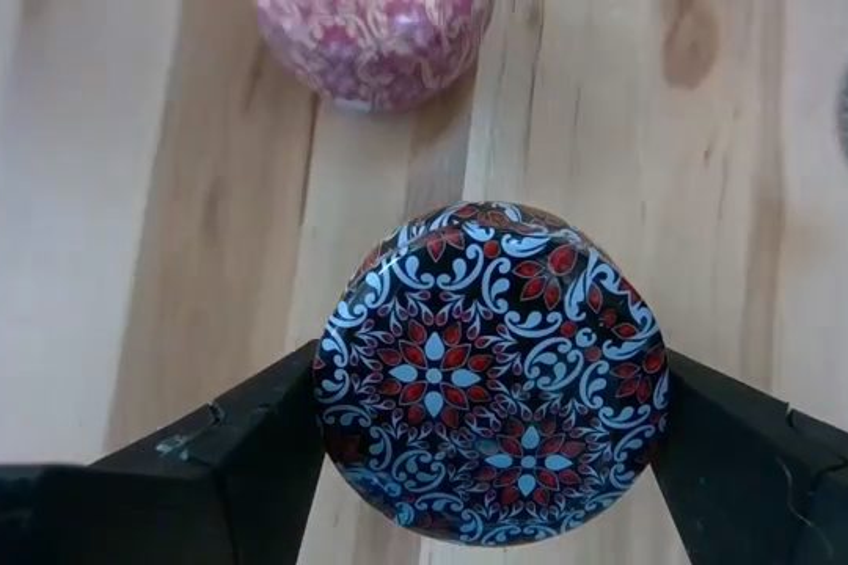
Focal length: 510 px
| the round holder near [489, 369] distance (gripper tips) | 2.8 centimetres |
